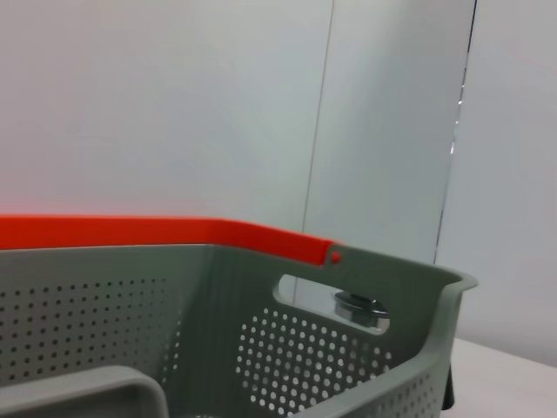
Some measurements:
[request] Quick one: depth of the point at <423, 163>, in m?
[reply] about 0.859 m
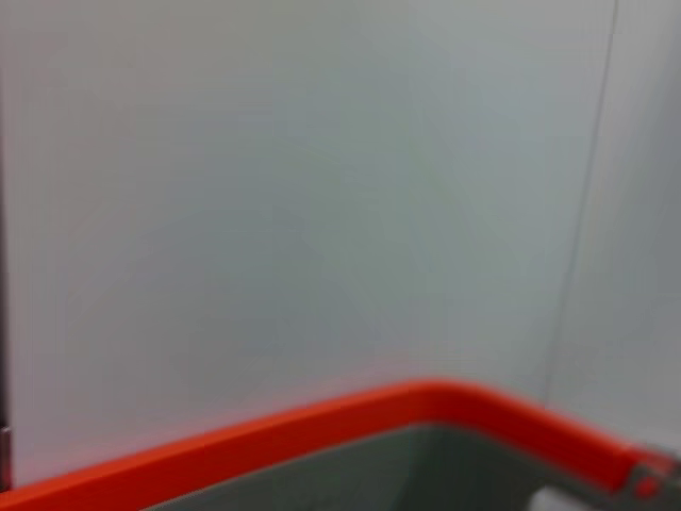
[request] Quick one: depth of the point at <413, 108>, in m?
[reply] about 0.349 m
